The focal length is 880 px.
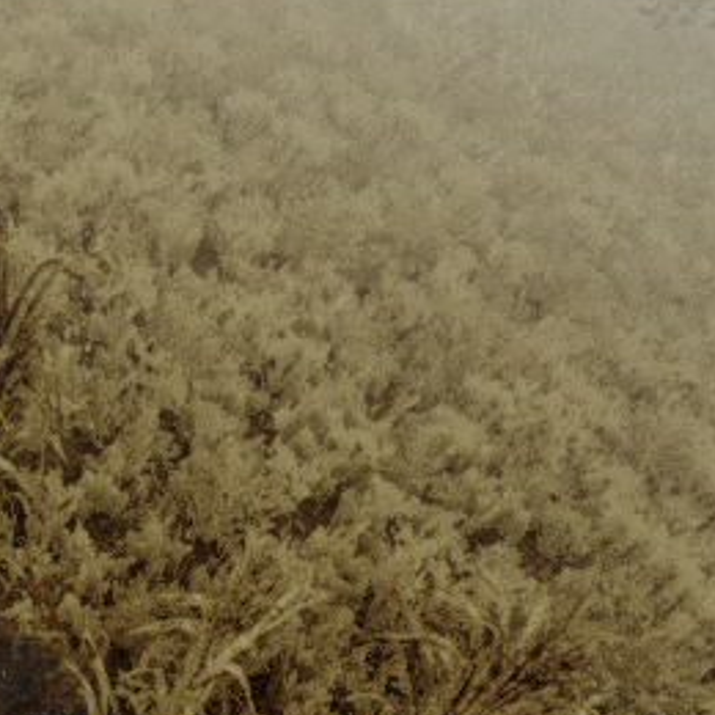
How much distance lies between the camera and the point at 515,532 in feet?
21.1

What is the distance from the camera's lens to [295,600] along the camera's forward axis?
4.57 meters

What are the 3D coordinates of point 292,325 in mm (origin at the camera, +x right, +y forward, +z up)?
(-559, 7099, 237)

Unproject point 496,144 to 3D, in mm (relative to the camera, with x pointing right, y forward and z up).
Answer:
(1478, 11107, 2454)

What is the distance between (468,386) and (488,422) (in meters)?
0.32

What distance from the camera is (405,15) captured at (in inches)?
518

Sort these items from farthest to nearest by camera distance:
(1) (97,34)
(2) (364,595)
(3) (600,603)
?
(1) (97,34)
(3) (600,603)
(2) (364,595)

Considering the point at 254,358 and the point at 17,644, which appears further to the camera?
the point at 254,358

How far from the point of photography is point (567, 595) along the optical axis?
20.0 feet

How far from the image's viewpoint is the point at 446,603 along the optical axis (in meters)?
5.66

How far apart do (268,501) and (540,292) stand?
5.00 meters

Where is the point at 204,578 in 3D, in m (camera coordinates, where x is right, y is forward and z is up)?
(-0.79, 4.40, -1.14)

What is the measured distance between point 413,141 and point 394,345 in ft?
11.6

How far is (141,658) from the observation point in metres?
4.07

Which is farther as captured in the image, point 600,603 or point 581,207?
point 581,207

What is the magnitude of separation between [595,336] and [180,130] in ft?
13.5

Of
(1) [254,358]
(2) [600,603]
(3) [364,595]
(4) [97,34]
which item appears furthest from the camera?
(4) [97,34]

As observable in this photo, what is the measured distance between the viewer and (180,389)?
529 centimetres

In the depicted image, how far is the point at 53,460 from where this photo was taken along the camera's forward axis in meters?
5.07

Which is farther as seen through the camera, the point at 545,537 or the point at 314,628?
the point at 545,537

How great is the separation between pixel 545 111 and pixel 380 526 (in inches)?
333

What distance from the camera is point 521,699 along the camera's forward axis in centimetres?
376

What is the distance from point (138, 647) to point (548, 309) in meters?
6.10
